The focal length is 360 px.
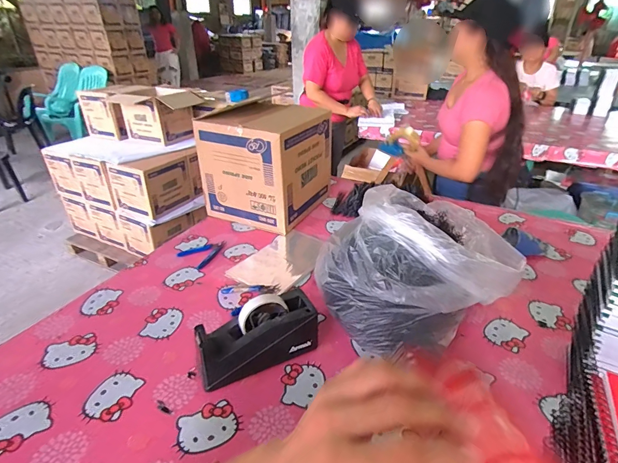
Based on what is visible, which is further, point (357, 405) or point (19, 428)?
point (19, 428)

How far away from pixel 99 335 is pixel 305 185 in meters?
0.627

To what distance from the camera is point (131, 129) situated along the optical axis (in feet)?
8.427

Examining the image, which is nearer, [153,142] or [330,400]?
[330,400]

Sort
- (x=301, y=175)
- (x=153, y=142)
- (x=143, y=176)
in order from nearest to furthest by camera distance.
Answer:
(x=301, y=175) < (x=143, y=176) < (x=153, y=142)

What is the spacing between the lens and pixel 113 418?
1.903 feet

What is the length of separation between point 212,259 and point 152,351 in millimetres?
290

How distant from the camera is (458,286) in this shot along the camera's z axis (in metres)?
0.629

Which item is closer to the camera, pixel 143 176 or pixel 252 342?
pixel 252 342

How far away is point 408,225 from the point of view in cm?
62.8

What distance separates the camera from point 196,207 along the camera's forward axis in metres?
2.449

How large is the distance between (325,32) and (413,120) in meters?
0.812

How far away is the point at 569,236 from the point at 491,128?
0.427 m

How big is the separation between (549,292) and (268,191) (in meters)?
0.728

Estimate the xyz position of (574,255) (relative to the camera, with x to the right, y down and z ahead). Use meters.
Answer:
(0.700, 0.063, 0.913)

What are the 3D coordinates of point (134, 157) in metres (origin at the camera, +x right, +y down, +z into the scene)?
(-1.030, -0.449, 2.175)

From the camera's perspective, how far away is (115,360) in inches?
26.39

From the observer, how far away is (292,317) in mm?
622

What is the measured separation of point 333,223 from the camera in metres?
1.083

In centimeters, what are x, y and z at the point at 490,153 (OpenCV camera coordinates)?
(67.7, -29.3, 129.0)

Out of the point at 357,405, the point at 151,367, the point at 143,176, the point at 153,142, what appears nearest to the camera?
the point at 357,405

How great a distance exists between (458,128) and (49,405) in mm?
1332

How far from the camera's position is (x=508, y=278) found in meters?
0.623
